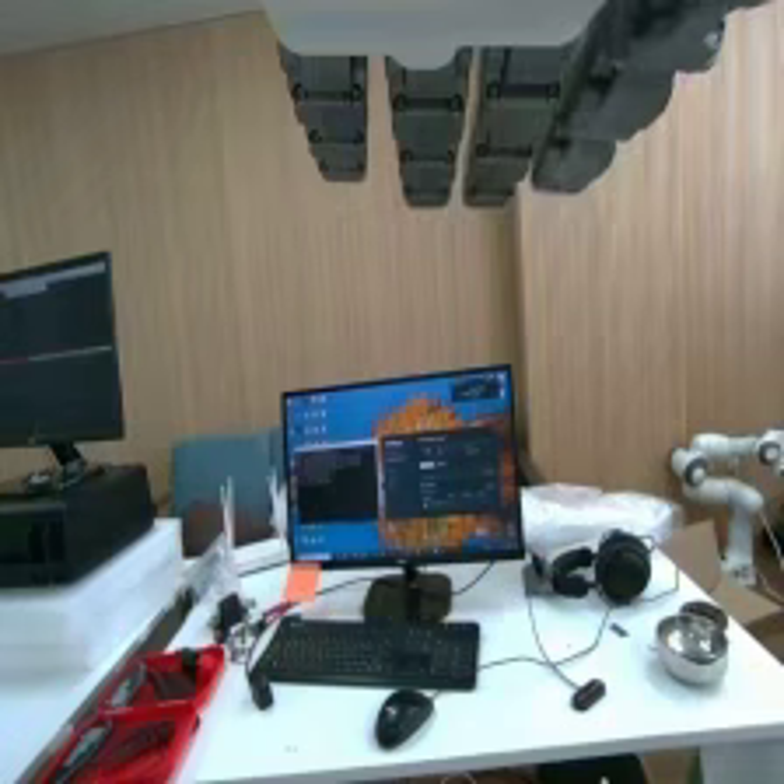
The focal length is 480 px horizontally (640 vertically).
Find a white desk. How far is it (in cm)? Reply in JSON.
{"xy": [544, 708], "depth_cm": 79.2}
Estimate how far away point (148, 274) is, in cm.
279.2
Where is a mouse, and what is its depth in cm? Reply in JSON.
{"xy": [404, 715], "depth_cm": 77.2}
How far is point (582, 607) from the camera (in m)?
1.02
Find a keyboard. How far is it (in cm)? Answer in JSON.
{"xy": [369, 652], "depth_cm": 95.4}
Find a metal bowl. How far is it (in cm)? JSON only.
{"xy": [694, 649], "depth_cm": 80.2}
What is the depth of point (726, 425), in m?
2.66
